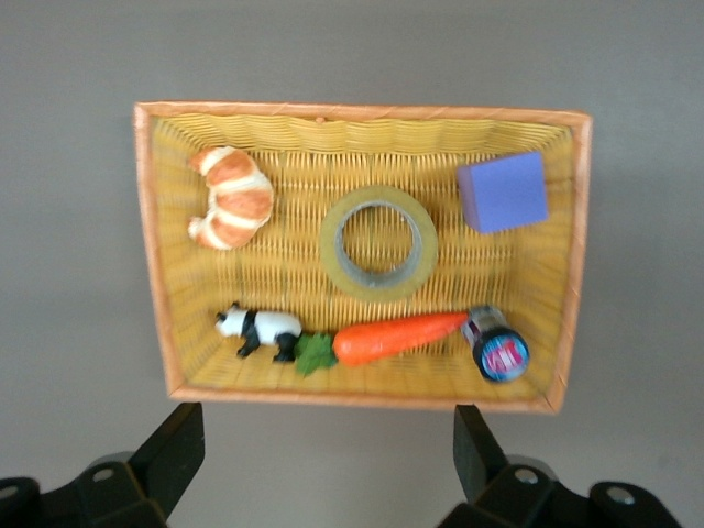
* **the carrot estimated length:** 14.5 cm
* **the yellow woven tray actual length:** 39.9 cm
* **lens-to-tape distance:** 41.0 cm
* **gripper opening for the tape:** 10.8 cm
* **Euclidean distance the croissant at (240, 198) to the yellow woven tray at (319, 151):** 9.5 cm
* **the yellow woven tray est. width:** 27.8 cm
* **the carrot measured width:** 3.2 cm
